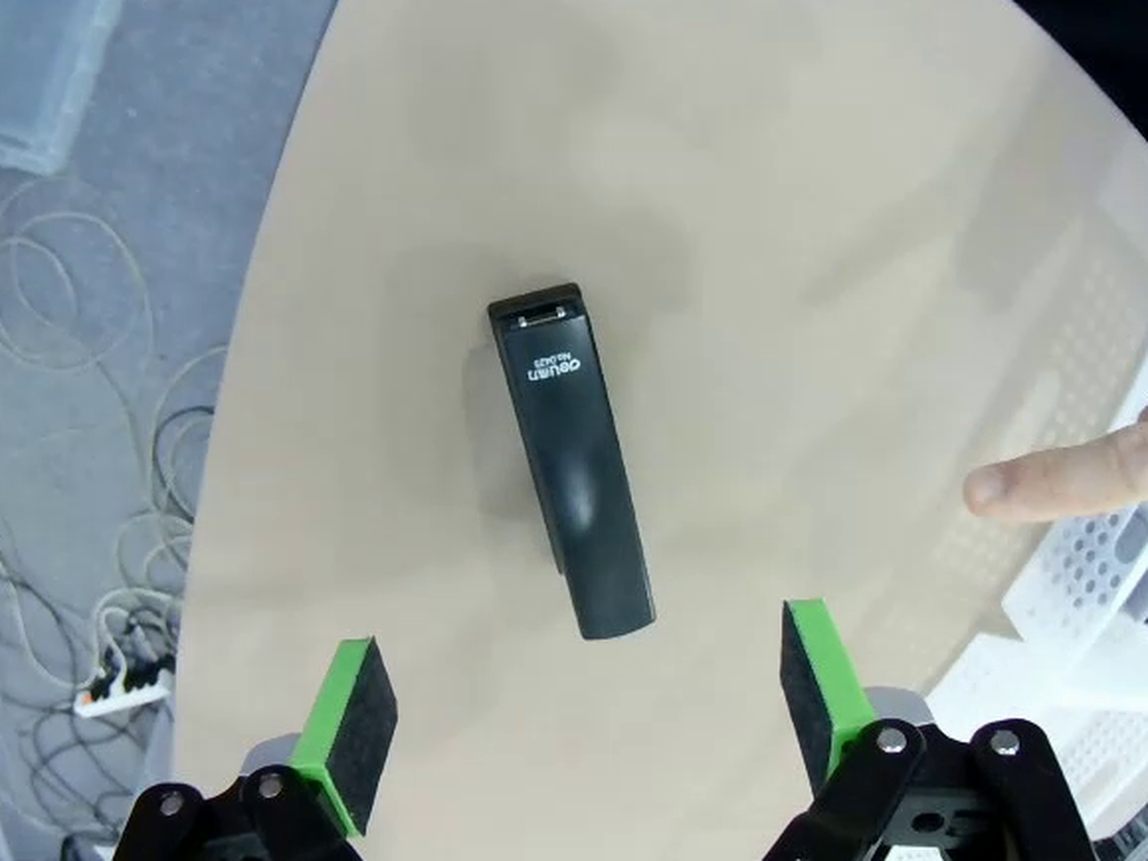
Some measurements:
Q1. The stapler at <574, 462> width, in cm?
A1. 2.8 centimeters

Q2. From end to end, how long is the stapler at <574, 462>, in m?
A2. 0.118 meters

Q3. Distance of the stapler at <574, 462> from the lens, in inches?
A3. 8.7 inches

